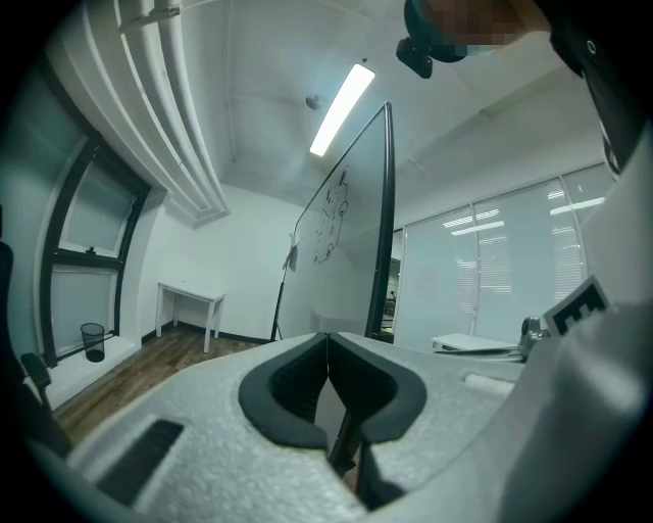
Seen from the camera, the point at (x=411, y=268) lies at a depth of 2.147 metres.
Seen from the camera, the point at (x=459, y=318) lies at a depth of 1.380 metres.
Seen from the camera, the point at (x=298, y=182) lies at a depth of 2.891 metres.
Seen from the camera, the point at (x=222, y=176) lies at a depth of 2.316 metres.
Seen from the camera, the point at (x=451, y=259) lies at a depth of 1.633 metres.
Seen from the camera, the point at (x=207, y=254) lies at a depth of 2.116 metres.
